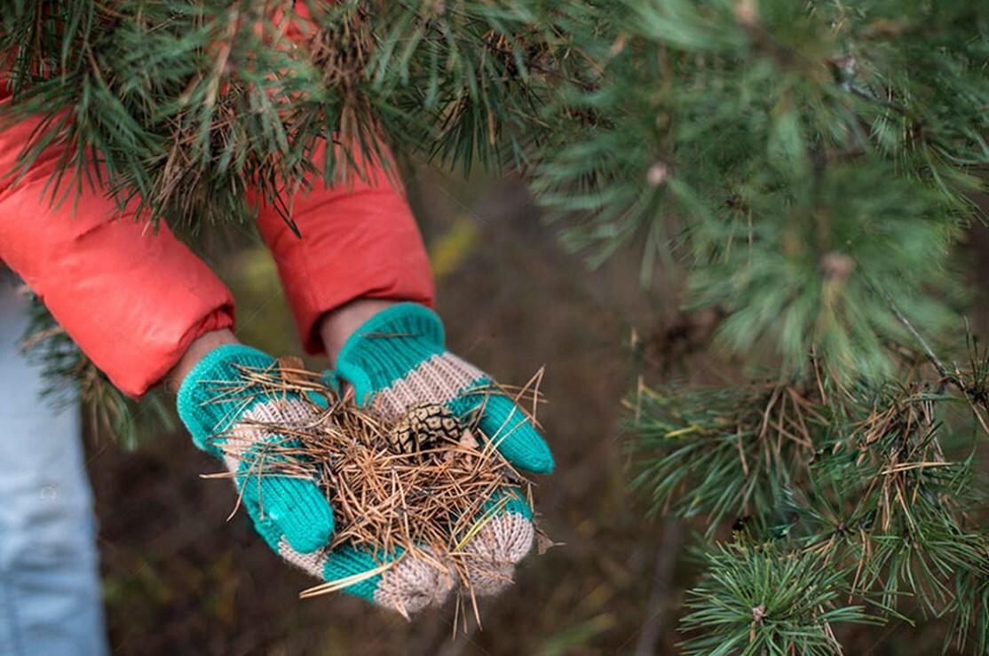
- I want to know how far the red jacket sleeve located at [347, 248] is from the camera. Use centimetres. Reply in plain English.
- Its depth is about 96.2 cm.
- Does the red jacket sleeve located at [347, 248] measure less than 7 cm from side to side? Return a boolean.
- false
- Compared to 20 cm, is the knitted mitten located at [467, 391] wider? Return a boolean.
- false
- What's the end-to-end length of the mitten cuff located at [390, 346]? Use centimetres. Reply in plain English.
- 8.6 cm or so.
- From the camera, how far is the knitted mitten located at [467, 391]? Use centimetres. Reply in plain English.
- Maybe 92.0 cm.
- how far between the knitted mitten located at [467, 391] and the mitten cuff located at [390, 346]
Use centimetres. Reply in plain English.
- Roughly 7.4 cm in a straight line.
